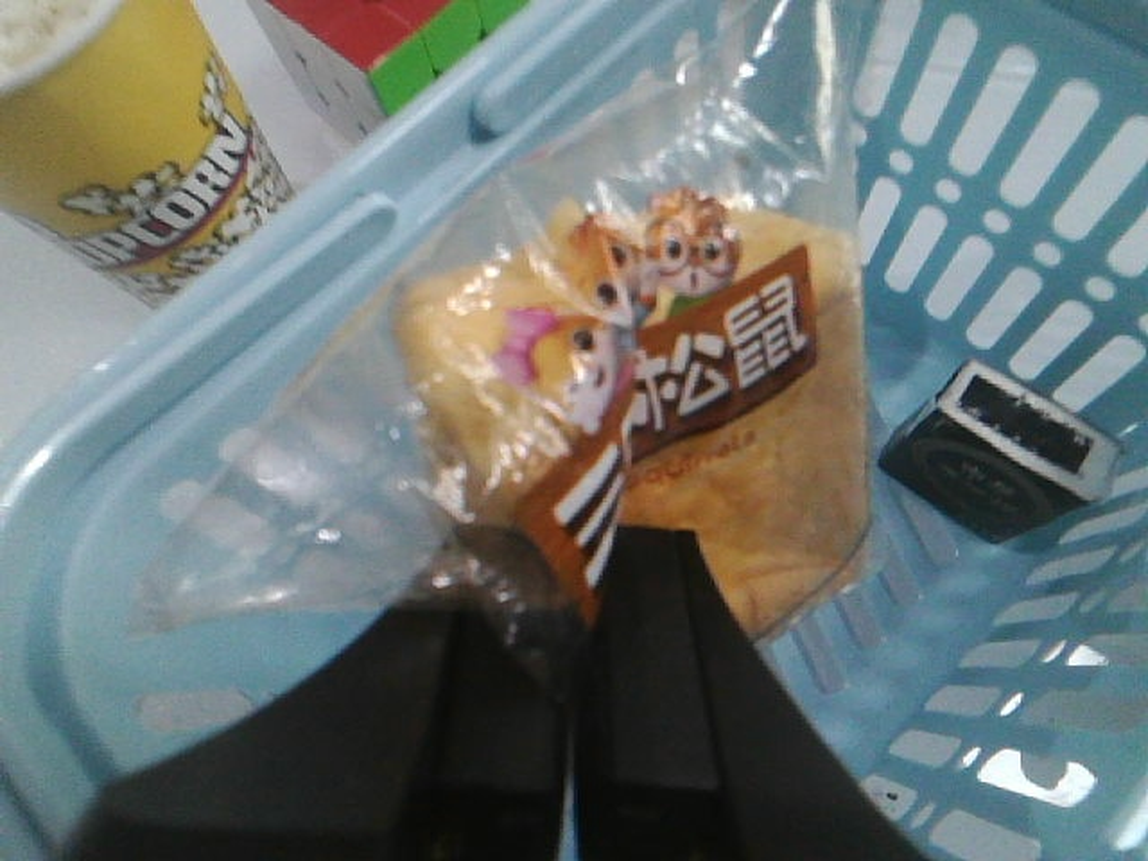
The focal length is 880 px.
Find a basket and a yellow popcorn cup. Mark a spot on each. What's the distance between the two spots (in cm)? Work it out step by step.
Basket: at (974, 680), depth ≈ 27.9 cm
Yellow popcorn cup: at (137, 160), depth ≈ 30.4 cm
Difference in the image plane ≈ 32.4 cm
Depth difference = 30.4 − 27.9 = 2.5 cm
Total distance = √(difference in the image plane² + depth difference²) = √(32.4² + 2.5²) = 32.5 cm
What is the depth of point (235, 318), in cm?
20.4
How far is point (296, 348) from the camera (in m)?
0.221
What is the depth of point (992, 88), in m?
0.261
